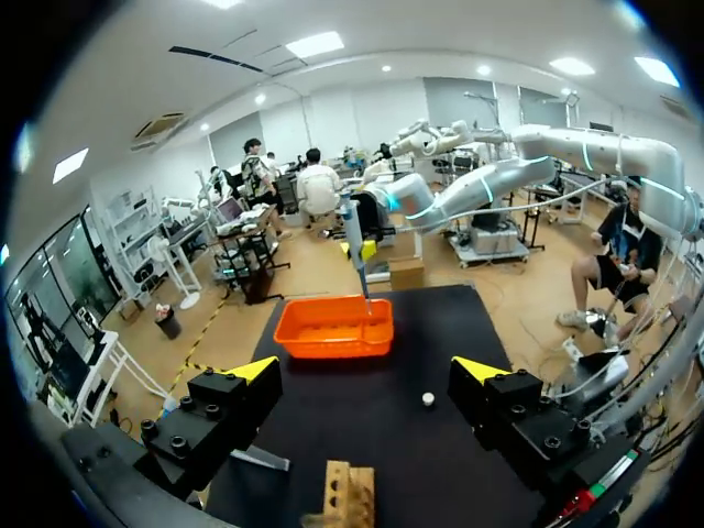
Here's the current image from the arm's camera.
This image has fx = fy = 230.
Prompt: Which one is more in the foreground, the spot at pixel column 205, row 132 or the spot at pixel column 482, row 326?
Response: spot at pixel column 482, row 326

Prompt: From where this photo was taken, how far away is the spot at pixel column 319, row 81? Measure in m. Digits only.
Response: 3.15

Prompt: Estimate how far from the lens the spot at pixel column 505, row 143 is. Measure in m. Digits only.
Response: 1.48

Prompt: What depth does the camera see the spot at pixel column 288, row 355 at? Measure in m. Digits only.
Response: 0.60

Prompt: How far does the camera sit from the spot at pixel column 229, row 344? Measure in m. Digits only.
Response: 1.72

Prompt: So how far away from us is the spot at pixel column 497, row 253 in this picture? Measure in m. Digits only.
Response: 1.95

Prompt: How far do you reckon the spot at pixel column 205, row 132 is from the spot at pixel column 505, row 143? Measure in m. Digits only.
Response: 5.97

